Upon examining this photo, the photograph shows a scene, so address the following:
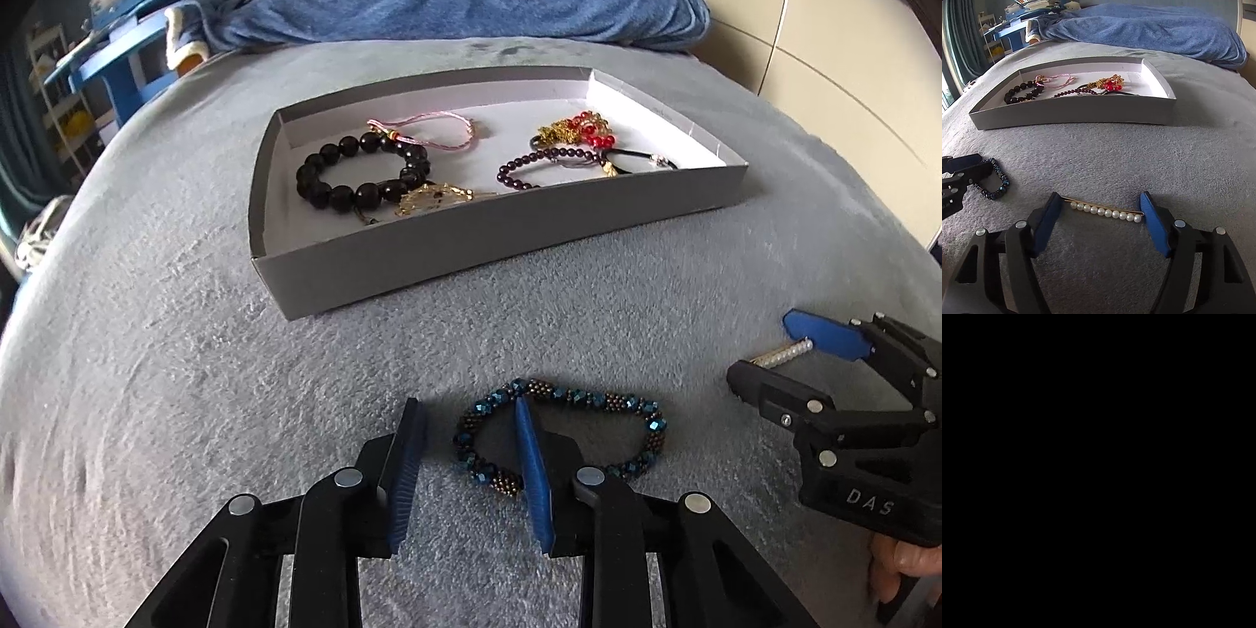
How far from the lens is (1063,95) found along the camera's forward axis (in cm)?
22.0

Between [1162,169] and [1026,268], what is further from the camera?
[1162,169]

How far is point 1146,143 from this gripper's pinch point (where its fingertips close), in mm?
73

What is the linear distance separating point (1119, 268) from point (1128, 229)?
0.03 m

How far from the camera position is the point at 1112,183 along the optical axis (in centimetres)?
12.2

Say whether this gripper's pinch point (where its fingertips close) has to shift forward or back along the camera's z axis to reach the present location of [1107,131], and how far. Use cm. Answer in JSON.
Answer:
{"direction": "forward", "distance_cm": 3.3}

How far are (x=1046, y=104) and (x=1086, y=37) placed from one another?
0.81 meters

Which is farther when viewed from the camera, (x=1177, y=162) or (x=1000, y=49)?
(x=1000, y=49)

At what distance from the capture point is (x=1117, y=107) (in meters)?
0.15

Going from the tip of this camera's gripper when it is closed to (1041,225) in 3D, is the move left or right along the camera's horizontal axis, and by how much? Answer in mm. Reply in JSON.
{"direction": "left", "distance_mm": 34}

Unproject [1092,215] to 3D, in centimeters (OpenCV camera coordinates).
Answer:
(-0.5, 4.4, 10.5)

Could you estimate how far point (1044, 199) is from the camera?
0.11 m

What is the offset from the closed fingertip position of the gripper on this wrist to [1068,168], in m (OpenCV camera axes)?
(-0.029, -0.027, 0.005)

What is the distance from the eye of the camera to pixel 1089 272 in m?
0.08

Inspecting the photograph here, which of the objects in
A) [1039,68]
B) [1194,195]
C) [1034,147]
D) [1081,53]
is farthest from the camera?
[1081,53]

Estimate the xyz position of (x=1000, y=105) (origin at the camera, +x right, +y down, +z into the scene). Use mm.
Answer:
(-186, -98, 226)

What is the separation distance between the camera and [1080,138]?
0.16 meters

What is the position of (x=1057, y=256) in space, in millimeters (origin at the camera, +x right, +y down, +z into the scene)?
(-29, 70, 84)

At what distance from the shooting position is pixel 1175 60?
41.0 cm

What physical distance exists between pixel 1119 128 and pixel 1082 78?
167 mm

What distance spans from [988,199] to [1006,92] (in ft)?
0.77

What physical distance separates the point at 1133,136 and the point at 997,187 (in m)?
0.15

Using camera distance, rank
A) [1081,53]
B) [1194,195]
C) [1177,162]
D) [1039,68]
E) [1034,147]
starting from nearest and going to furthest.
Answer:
[1194,195]
[1177,162]
[1034,147]
[1039,68]
[1081,53]

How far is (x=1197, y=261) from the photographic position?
0.236ft

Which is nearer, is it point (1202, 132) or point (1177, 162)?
point (1177, 162)

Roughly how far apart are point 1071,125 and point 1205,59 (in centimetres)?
82.4

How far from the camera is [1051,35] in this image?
65.6 cm
